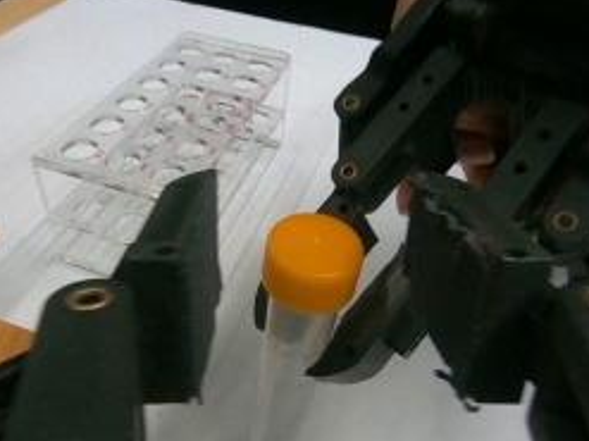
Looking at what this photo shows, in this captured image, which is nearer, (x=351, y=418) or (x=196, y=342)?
(x=196, y=342)

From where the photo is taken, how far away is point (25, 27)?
1.588 ft

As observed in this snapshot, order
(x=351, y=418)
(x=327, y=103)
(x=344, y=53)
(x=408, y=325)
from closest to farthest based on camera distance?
(x=408, y=325)
(x=351, y=418)
(x=327, y=103)
(x=344, y=53)

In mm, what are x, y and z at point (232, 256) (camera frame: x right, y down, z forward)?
(-36, 20, 299)

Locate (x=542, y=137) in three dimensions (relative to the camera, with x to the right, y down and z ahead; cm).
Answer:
(6.2, -2.1, 13.2)

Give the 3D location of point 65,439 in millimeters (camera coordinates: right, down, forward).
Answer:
(-21, 21, 48)

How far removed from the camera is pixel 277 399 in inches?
5.31

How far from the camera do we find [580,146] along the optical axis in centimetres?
13.3

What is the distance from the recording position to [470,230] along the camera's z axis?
0.261 feet

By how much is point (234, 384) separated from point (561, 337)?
0.194 metres

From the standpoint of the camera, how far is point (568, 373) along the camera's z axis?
0.214 ft

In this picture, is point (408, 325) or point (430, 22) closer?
point (408, 325)

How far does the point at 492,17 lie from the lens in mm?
145

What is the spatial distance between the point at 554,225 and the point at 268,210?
221mm

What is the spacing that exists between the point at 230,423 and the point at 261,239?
0.113 m

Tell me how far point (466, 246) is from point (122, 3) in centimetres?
56.5

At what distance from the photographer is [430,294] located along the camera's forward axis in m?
0.092

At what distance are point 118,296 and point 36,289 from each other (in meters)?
0.229

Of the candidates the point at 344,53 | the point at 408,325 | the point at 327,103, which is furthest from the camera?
the point at 344,53

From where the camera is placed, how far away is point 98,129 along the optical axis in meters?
0.265

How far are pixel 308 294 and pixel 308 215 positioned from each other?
0.019m

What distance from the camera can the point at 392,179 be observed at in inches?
6.26

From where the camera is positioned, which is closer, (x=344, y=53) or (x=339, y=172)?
(x=339, y=172)
